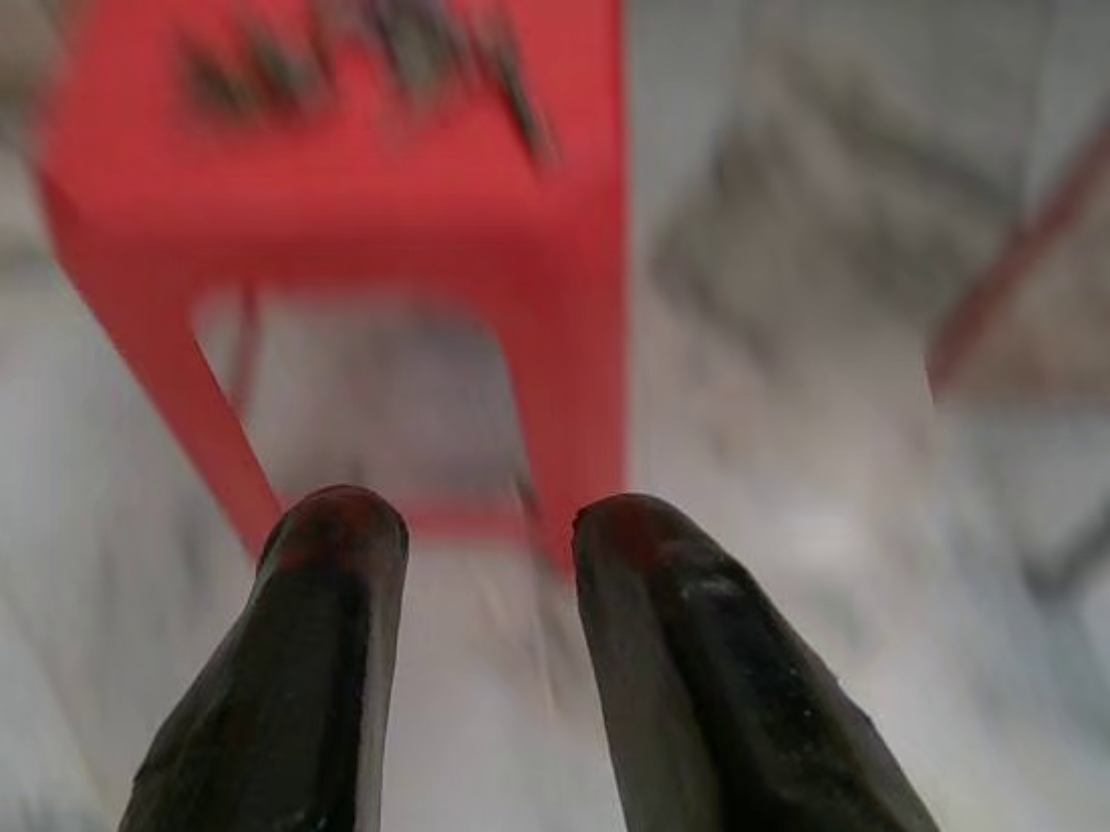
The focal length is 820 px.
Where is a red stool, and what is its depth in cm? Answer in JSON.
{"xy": [172, 206], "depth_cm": 34.4}
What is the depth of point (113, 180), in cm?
35.4
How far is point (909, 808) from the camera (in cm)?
6.1
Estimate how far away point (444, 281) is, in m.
0.353
